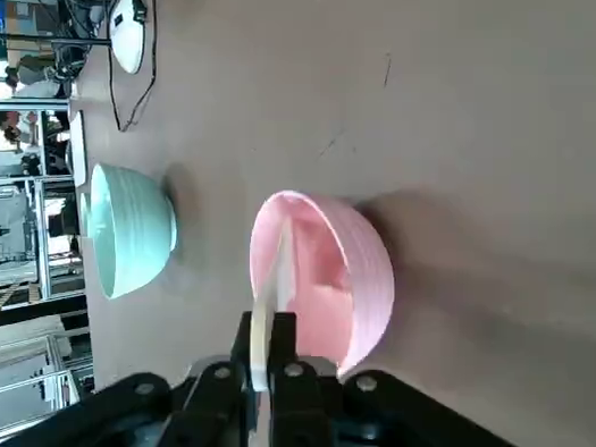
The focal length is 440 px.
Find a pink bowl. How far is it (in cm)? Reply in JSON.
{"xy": [322, 283], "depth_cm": 31.9}
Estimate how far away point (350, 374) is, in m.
0.318
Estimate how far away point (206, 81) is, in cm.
52.5
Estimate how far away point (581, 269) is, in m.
0.186
